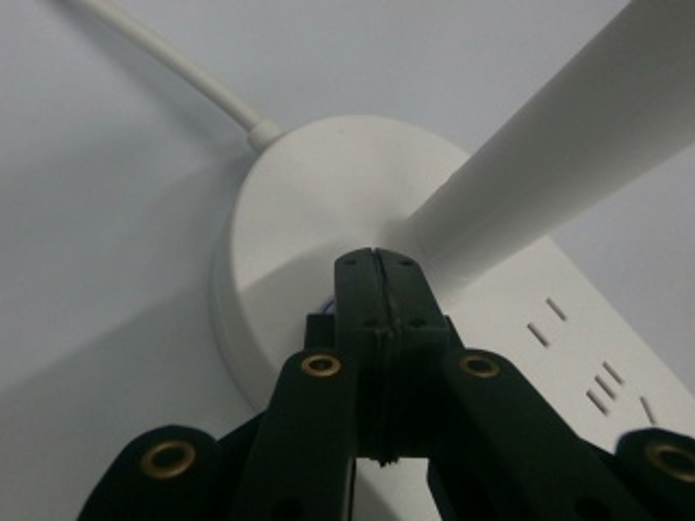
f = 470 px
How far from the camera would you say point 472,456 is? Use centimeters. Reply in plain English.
The camera sees point 472,456 at a depth of 6.1 cm.

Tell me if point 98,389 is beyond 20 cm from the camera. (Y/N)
N

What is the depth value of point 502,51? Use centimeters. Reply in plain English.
Point 502,51 sits 25.1 cm from the camera.

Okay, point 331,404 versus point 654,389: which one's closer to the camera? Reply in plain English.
In this photo, of point 331,404 and point 654,389, the one closer to the camera is point 331,404.

